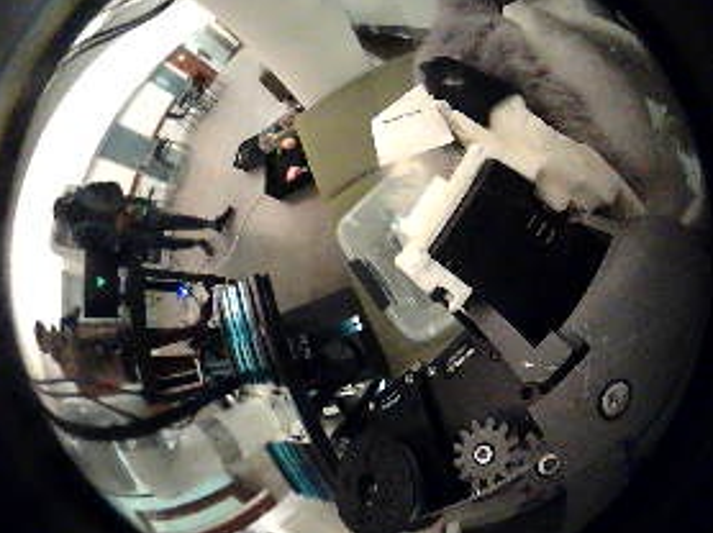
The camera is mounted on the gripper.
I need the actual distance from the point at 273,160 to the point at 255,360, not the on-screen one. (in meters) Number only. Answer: 1.59
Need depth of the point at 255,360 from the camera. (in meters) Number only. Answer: 0.38
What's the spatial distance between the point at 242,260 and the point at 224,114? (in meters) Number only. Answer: 3.27
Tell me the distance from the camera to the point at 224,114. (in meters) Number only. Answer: 2.49
